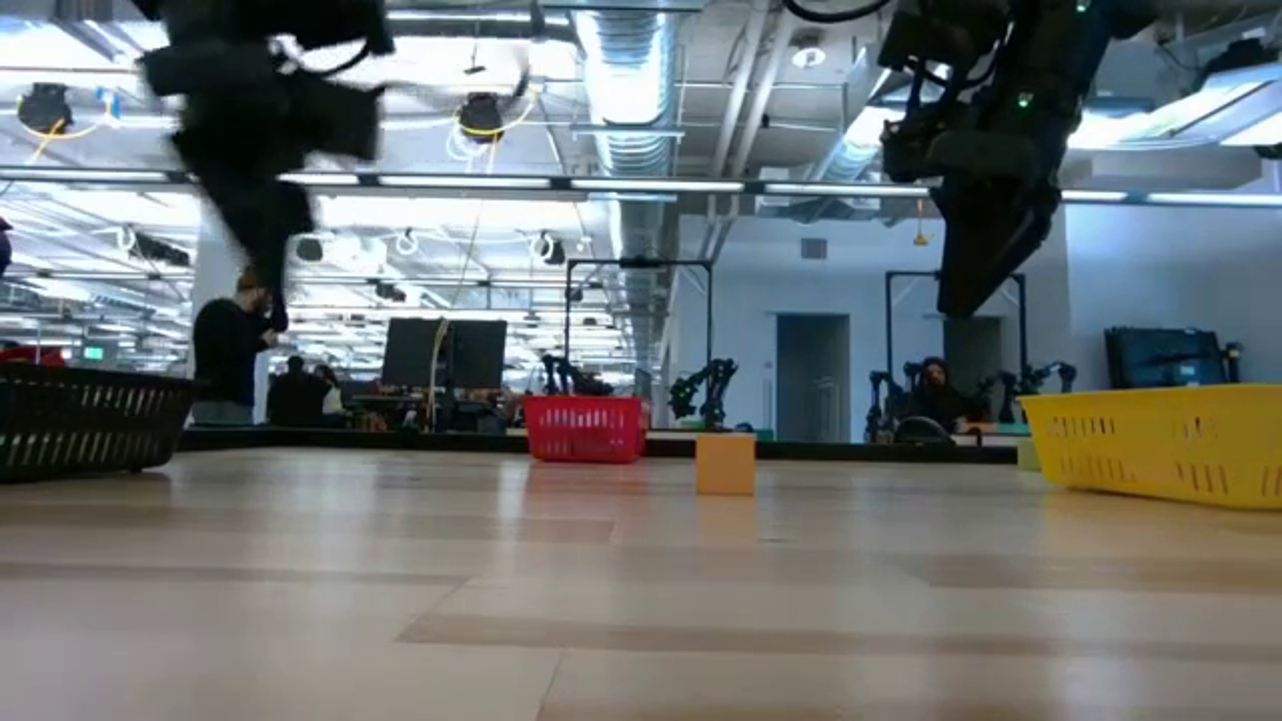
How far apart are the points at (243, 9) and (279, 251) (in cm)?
14.7
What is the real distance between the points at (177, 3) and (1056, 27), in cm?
52.5
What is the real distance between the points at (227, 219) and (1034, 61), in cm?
48.0
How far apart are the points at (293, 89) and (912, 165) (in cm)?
40.6
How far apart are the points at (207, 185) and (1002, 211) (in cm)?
44.6
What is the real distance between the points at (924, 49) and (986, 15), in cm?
3.8
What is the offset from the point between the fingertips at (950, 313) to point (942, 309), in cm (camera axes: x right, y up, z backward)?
-1.7, 0.1, 2.5
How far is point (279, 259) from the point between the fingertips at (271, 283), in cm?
3.6
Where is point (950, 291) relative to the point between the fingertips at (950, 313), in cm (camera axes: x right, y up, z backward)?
-1.4, 1.2, 3.1
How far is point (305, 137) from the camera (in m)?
0.424
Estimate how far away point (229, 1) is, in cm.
39.5
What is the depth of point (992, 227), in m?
0.396
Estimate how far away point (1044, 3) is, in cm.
39.9
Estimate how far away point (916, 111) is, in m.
0.424
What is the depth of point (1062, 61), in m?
0.393
